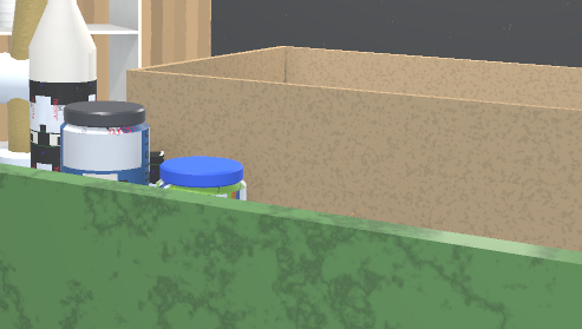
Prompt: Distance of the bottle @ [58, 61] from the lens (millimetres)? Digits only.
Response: 1115

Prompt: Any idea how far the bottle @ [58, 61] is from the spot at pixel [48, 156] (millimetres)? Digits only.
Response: 109

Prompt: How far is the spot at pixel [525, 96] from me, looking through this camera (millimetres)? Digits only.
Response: 1300

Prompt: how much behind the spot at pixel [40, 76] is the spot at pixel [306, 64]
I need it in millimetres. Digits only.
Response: 302

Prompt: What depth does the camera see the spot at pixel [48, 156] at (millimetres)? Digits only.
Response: 1137

